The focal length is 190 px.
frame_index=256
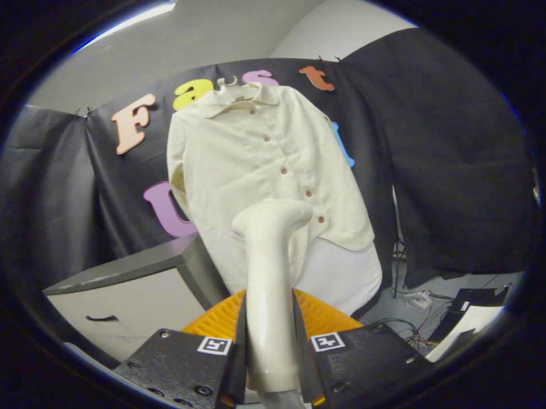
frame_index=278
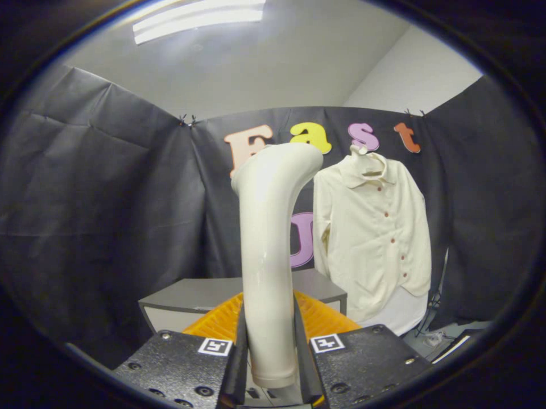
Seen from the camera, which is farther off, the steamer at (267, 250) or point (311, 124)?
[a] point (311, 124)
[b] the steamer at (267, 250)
[a]
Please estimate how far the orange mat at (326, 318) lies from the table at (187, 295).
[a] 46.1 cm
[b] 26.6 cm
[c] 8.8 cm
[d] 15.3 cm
[a]
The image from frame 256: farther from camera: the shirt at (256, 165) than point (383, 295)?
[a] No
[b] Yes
[a]
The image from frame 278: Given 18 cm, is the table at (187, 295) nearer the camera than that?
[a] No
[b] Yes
[a]
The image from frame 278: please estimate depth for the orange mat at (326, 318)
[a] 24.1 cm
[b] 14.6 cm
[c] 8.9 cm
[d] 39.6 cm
[c]
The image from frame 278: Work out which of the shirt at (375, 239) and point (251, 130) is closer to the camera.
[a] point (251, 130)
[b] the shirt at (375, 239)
[b]
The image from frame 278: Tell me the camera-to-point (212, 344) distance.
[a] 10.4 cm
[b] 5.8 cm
[b]
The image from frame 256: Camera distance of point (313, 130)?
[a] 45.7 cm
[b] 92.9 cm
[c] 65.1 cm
[a]
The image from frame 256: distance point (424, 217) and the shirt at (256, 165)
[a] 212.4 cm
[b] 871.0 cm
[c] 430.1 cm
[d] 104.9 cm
[d]
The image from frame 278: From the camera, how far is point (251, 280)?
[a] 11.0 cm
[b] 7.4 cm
[a]
